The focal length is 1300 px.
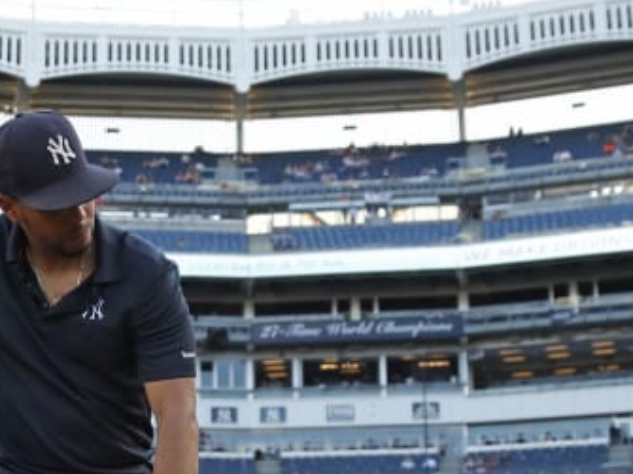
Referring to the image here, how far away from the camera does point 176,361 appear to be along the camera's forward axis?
4.43 metres

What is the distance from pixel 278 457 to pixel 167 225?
11683 mm

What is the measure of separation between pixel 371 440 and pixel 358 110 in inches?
629

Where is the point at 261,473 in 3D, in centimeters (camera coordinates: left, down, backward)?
(219, 950, -5181)

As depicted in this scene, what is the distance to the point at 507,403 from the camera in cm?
5431

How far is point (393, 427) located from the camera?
2149 inches

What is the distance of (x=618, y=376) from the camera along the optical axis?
53.5m

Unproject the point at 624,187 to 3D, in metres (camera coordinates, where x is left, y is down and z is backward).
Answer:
(-13.02, -1.99, -57.85)

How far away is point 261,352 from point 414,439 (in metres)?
7.54

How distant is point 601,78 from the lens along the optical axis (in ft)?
196

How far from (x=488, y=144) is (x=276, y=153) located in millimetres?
9596

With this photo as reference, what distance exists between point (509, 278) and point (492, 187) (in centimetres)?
402

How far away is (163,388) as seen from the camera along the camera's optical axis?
4366 millimetres

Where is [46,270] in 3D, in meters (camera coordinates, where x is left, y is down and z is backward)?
(0.97, 0.12, -4.60)

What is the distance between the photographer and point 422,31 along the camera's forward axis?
58.5m

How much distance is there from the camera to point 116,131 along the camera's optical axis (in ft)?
197

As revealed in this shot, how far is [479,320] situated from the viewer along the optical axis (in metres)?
54.8

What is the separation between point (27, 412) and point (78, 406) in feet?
0.61
